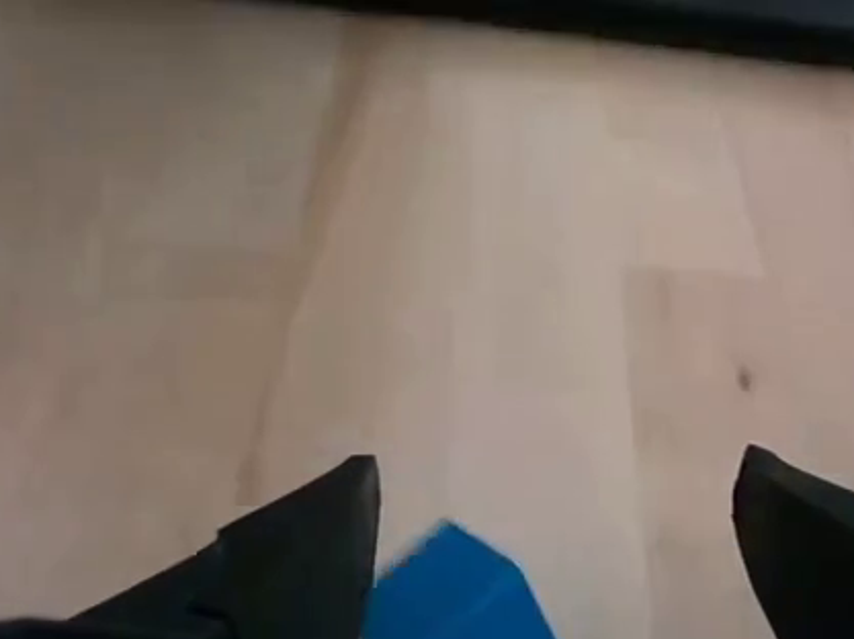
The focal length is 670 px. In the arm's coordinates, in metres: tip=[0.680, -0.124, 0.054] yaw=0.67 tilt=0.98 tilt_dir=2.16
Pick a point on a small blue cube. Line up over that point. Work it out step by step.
Small blue cube: at (459, 627)
Where the gripper would land: (516, 574)
Error right in the image ≈ -0.014 m
Error up in the image ≈ -0.016 m
Image right, in the arm's axes = (cos(yaw), sin(yaw)) = (cos(0.67), sin(0.67)) = (0.784, 0.621)
Image up, in the arm's axes = (-sin(yaw), cos(yaw)) = (-0.621, 0.784)
Move = error right × image right + error up × image up = -0.014 × (0.784, 0.621) + (-0.016) × (-0.621, 0.784) = (-0.001, -0.021) m
New position = tip + move = (0.680, -0.124) + (-0.001, -0.021) = (0.679, -0.145) m
Length of the move = √((-0.001)² + (-0.021)²) = 0.021 m
Lined up already (within 0.02 m)? 0.021 ≥ 0.02, so no
